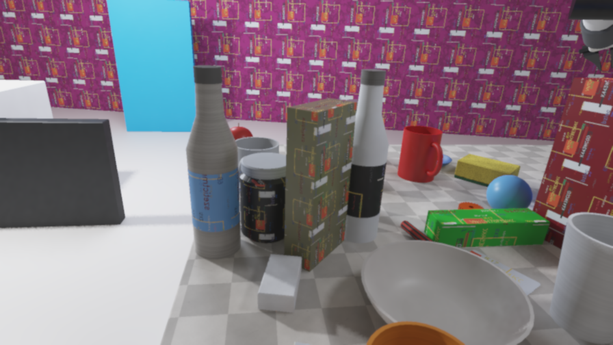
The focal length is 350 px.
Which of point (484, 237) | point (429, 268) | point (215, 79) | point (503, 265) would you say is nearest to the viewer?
point (215, 79)

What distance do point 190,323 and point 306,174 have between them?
0.620 feet

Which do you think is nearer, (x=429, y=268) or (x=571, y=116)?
(x=429, y=268)

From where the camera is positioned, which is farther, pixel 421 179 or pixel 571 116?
pixel 421 179

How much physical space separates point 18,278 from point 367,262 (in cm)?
161.9

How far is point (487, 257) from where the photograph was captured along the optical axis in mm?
464

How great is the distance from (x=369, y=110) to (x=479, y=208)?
0.278 metres

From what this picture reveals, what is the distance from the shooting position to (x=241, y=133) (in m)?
0.790

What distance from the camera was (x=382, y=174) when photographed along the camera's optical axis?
45.8 cm

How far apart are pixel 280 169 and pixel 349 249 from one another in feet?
0.476

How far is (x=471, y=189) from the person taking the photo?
2.225 ft

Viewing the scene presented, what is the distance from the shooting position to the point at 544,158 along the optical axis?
2.924 feet

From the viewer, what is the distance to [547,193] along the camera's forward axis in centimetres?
50.0

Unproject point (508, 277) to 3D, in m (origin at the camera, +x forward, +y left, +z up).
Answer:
(0.357, -0.209, -0.109)

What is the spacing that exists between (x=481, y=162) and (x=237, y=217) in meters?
0.531

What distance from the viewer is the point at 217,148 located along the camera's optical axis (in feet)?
1.273

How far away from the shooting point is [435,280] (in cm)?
39.9

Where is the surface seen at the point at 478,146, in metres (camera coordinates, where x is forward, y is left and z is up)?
(0.968, -0.482, 0.072)

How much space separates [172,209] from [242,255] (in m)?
1.673

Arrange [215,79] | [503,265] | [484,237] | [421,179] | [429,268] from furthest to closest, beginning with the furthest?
[421,179], [484,237], [503,265], [429,268], [215,79]

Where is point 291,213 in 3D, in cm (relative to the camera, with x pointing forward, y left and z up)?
(40.8, 1.7, -4.9)

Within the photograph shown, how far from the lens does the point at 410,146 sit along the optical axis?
2.251ft
